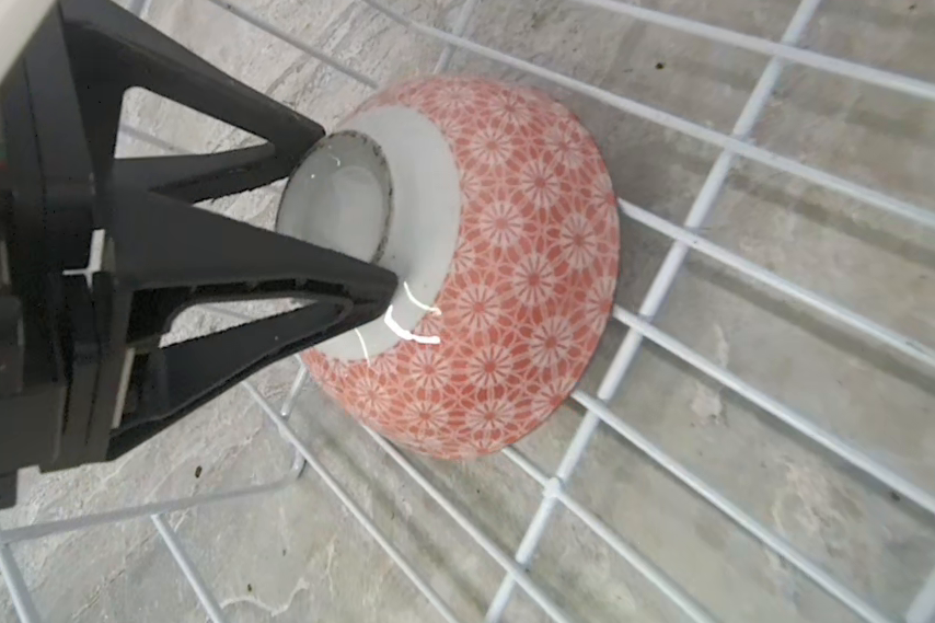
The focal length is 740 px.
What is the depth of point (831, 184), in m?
0.185
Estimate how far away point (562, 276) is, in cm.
19.3
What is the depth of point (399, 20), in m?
0.306
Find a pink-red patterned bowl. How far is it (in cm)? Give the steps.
Position in the image: (458, 180)
Endpoints: (420, 79), (494, 450)
Apparent size = sqrt((494 - 420)**2 + (450 - 79)**2) = 378 px
Actual size ~ 10.1 cm
Depth = focal length * actual size / apparent size = 740 * 10.1 / 378 = 19.8 cm
